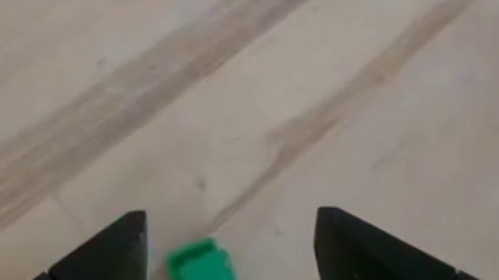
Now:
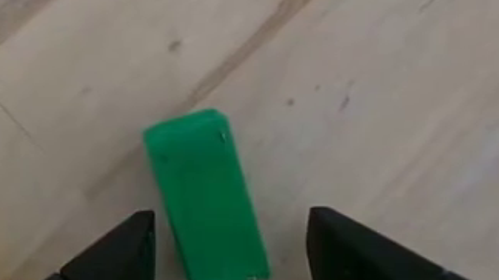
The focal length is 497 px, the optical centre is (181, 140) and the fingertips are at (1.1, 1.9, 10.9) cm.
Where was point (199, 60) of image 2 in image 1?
[218, 197]
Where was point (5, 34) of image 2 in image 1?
[80, 166]
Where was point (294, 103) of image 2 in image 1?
[282, 233]
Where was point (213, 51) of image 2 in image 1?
[227, 192]
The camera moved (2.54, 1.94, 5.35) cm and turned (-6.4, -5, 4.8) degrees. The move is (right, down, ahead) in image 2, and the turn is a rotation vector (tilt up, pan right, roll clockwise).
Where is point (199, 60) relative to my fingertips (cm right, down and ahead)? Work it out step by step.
Same point in image 1: (218, 197)
Lens distortion: small
Without the rotation = (218, 197) rotated by (6.4, 5, -4.8) degrees = (264, 136)
Parallax in y = 136 - 60 = 76 px
Pixels from centre = 136 - 140 = -4 px
Depth = (focal length * move down - pixels from centre * move ahead) / parallax = (497 * 1.94 - (-4) * 5.35) / 76 = (964.18 - (-21.4)) / 76 = 985.58 / 76 = 13.0 cm
Right of the camera = (x - centre x) * depth / focal length = (199 - 181) * 13.0 / 497 = 0.5 cm
Down from the camera = (y - centre y) * depth / focal length = (60 - 140) * 13.0 / 497 = -2.1 cm
From the fingertips = (right, down, depth) - fingertips = (0.5, -2.1, 13.0) - (1.1, 1.9, 10.9) = (-0.6, -4.0, 2.1) cm
Would the fingertips close on that exact spot? no
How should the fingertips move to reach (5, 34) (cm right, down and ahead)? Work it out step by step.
Same point in image 1: (80, 166)
Lens distortion: small
Without the rotation = (80, 166) rotated by (6.4, 5, -4.8) degrees = (125, 117)
Parallax in x = 125 - 5 = 120 px
Pixels from centre = 125 - 181 = -56 px
Depth = (focal length * move right - pixels from centre * move ahead) / parallax = (497 * 2.54 - (-56) * 5.35) / 120 = (1262.38 - (-299.6)) / 120 = 1561.98 / 120 = 13.0 cm
Right of the camera = (x - centre x) * depth / focal length = (5 - 181) * 13.0 / 497 = -4.6 cm
Down from the camera = (y - centre y) * depth / focal length = (34 - 140) * 13.0 / 497 = -2.8 cm
From the fingertips = (right, down, depth) - fingertips = (-4.6, -2.8, 13.0) - (1.1, 1.9, 10.9) = (-5.7, -4.7, 2.1) cm
Would the fingertips close on that exact spot? no
